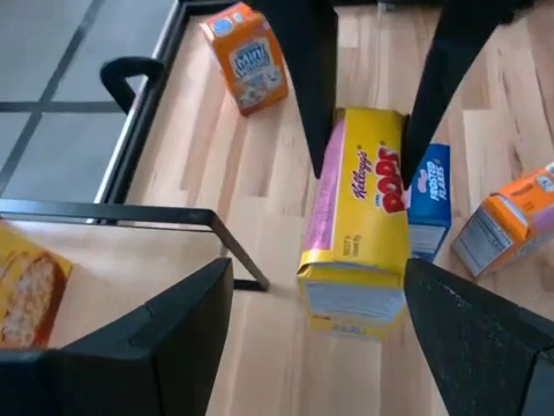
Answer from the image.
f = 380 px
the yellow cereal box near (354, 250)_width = 3.3 centimetres
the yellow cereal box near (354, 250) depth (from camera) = 12.0 centimetres
